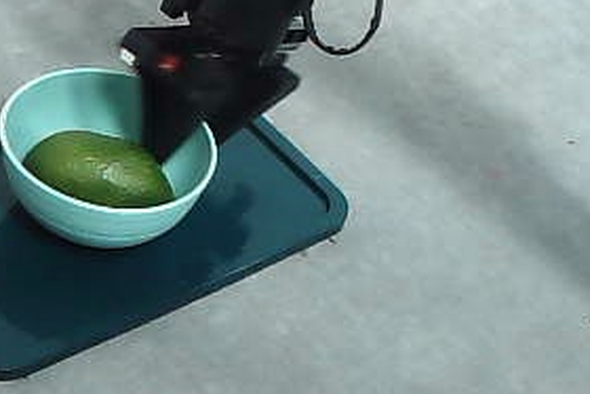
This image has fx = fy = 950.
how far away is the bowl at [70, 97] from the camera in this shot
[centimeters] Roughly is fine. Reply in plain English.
Seen from the camera, the bowl at [70, 97] lies at a depth of 55cm.
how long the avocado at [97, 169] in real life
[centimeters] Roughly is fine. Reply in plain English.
The longest measurement of the avocado at [97, 169] is around 8cm.
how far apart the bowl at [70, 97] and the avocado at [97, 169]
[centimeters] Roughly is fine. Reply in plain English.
The real-world distance between the bowl at [70, 97] and the avocado at [97, 169] is approximately 6cm.
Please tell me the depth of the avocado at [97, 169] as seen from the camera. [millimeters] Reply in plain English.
Along the camera's viewing axis, the avocado at [97, 169] is 515mm out.
